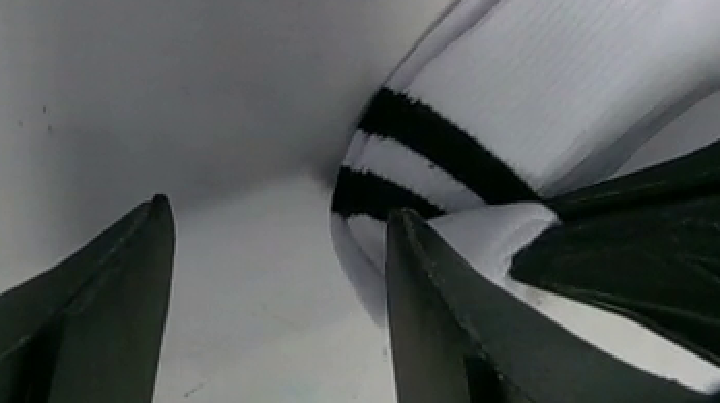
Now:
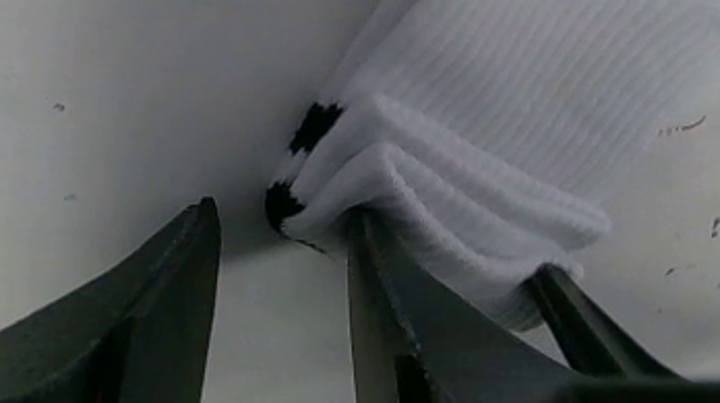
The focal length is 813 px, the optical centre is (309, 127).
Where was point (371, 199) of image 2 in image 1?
moved
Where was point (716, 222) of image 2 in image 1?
out of view
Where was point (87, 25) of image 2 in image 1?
out of view
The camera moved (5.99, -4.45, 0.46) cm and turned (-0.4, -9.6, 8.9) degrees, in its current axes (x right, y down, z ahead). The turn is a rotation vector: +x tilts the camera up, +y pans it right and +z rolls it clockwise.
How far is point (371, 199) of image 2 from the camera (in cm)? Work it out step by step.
In image 1: it moved, so can't triangulate
Estimated depth ≈ 15.5 cm
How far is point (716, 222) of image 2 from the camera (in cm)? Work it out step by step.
In image 1: out of view, so can't triangulate
Estimated depth ≈ 20.6 cm
